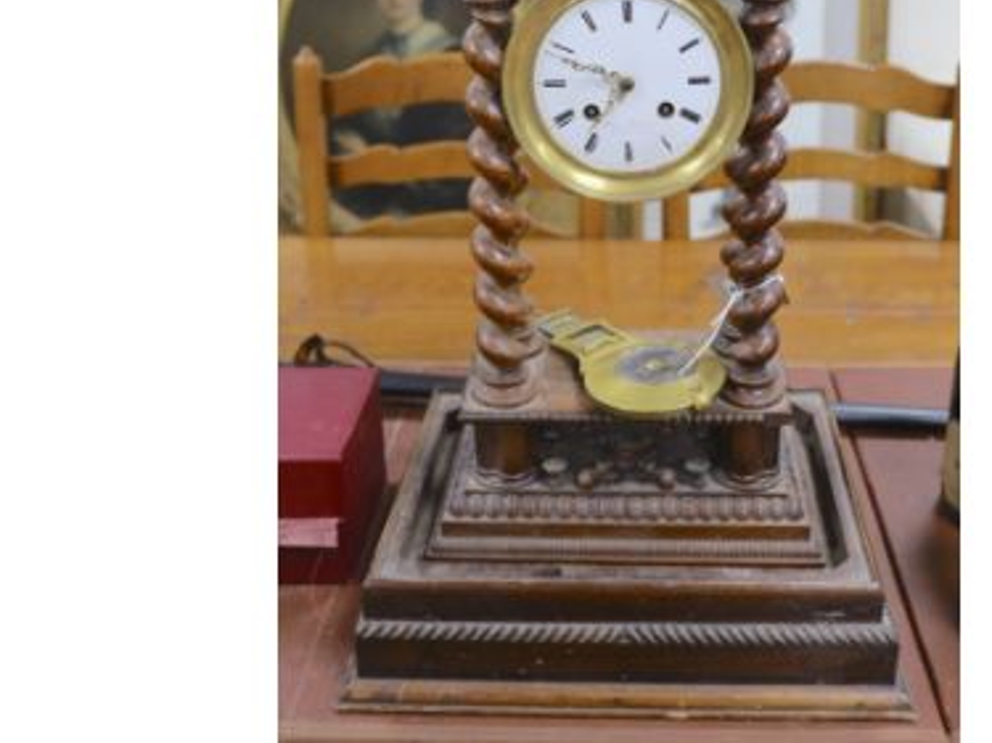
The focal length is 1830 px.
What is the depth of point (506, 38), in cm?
98.2
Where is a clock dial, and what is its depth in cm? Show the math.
Position in the image: (628, 83)
Edges: (503, 88), (749, 75)
Span in the image = √((749 - 503)² + (88 - 75)²) = 246 px
Actual span ≈ 13.1 cm
Depth = focal length · actual span / span in the image = 1830 · 13.1 / 246 = 97.5 cm
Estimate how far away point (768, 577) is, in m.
0.988
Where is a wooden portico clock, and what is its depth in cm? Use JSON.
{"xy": [580, 413], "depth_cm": 100.7}
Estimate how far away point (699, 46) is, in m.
0.969
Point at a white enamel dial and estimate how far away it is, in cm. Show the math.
Position in the image: (628, 80)
Edges: (535, 70), (720, 93)
Span in the image = √((720 - 535)² + (93 - 70)²) = 186 px
Actual span ≈ 9.9 cm
Depth = focal length · actual span / span in the image = 1830 · 9.9 / 186 = 97.4 cm
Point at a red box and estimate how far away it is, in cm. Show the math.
Position in the image: (329, 471)
Edges: (321, 580), (334, 368)
Span in the image = √((334 - 321)² + (580 - 368)²) = 212 px
Actual span ≈ 12.1 cm
Depth = focal length · actual span / span in the image = 1830 · 12.1 / 212 = 104.4 cm
